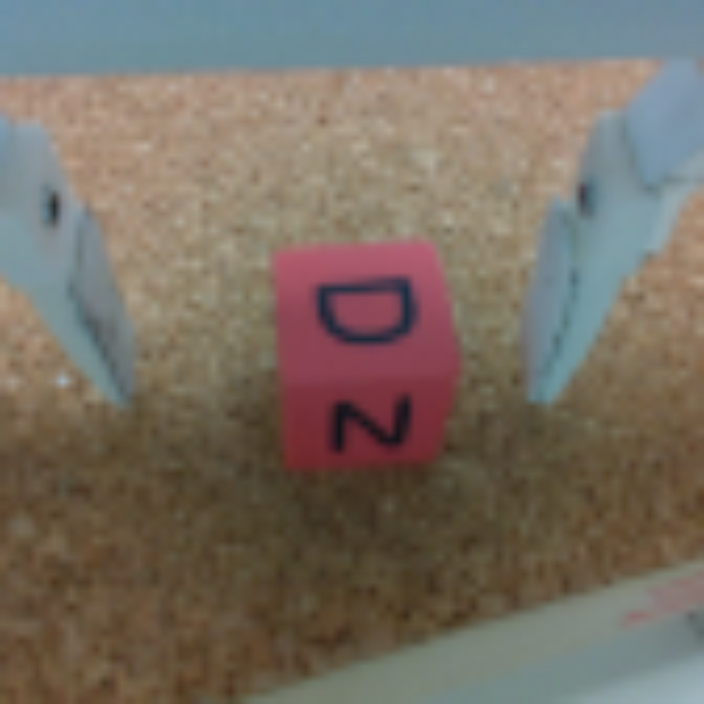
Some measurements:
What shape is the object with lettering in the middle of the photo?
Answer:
It is shaped like a cube.
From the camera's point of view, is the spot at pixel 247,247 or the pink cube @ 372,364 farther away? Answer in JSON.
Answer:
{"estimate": "spot at pixel 247,247"}
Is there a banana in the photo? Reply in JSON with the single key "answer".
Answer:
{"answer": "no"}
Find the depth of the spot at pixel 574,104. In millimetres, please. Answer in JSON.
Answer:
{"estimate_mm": 263}
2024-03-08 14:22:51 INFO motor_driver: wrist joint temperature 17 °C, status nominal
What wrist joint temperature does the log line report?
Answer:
17 °C
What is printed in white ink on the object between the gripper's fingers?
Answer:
The markings on it are black letters, not white ones.
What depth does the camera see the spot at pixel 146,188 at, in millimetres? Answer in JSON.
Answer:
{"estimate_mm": 234}
